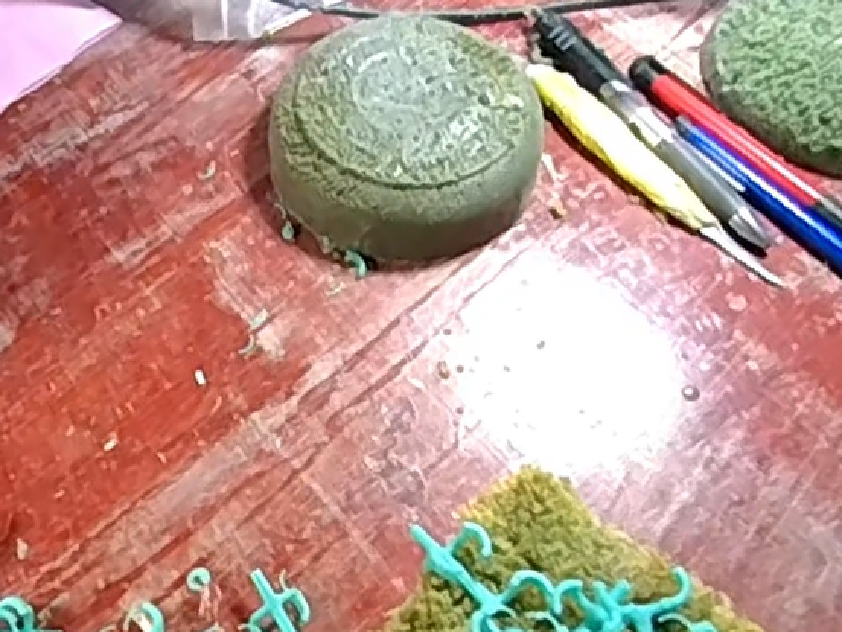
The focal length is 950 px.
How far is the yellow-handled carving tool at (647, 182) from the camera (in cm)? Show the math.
Opposite edges: (536, 62), (769, 284)
Real size across the view ≈ 13.0 cm
Apparent size = sqrt((769 - 536)^2 + (284 - 62)^2) = 322 px
Distance from the camera = focal length * real size / apparent size = 950 * 13.0 / 322 = 38.4 cm
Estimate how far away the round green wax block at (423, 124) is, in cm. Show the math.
Opposite edges: (267, 138), (544, 138)
Real size across the view ≈ 11.0 cm
Apparent size = 544 - 267 = 277 px
Distance from the camera = focal length * real size / apparent size = 950 * 11.0 / 277 = 37.7 cm
